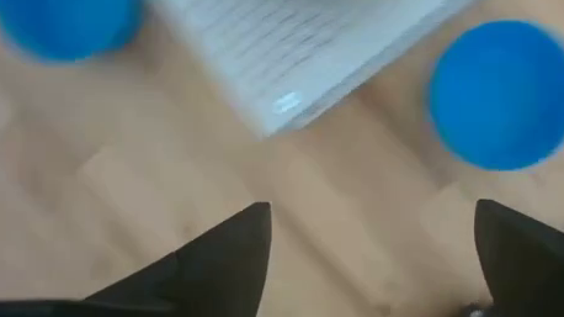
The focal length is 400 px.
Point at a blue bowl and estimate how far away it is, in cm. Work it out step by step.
Location: (504, 85)
Edge pixels: (504, 21), (504, 169)
Span in the image = 169 − 21 = 148 px
Physical span ≈ 12.4 cm
Distance from the camera = focal length × physical span ÷ span in the image = 400 × 12.4 ÷ 148 = 33.5 cm
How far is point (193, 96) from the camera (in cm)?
37.6
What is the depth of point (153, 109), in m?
0.38
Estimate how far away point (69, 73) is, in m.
0.38
